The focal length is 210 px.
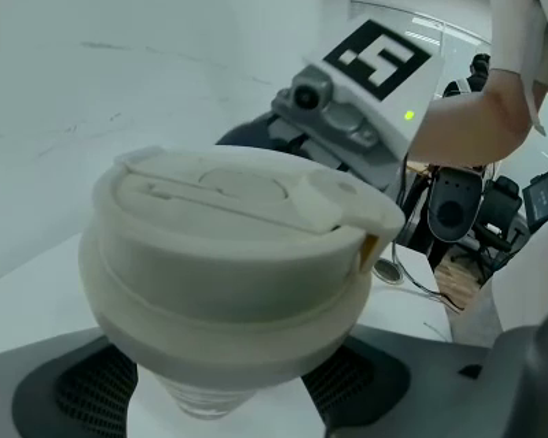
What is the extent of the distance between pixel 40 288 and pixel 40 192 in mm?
156

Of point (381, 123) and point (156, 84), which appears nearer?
point (381, 123)

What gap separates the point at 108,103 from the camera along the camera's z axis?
26.8 cm

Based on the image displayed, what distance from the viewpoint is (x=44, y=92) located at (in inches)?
6.04

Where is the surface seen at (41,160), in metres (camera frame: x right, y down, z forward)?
(-0.339, -0.096, 0.180)

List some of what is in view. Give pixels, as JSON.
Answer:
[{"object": "white lidded drink cup", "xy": [230, 275]}]

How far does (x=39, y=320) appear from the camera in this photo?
0.119m

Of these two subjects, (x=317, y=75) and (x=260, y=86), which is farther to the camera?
(x=260, y=86)

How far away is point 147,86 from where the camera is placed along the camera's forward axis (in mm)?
339

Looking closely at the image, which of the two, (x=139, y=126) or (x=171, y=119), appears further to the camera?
(x=171, y=119)

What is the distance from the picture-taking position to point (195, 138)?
21.73 inches

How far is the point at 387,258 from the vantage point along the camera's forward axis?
1.242 feet

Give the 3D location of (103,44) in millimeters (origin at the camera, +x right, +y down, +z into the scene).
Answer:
(-266, -316, 214)

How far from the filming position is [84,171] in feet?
0.850

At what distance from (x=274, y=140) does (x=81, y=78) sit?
1.147 ft

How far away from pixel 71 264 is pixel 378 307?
45.2 centimetres

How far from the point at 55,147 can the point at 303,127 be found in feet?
1.178

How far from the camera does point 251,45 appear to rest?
0.705 meters
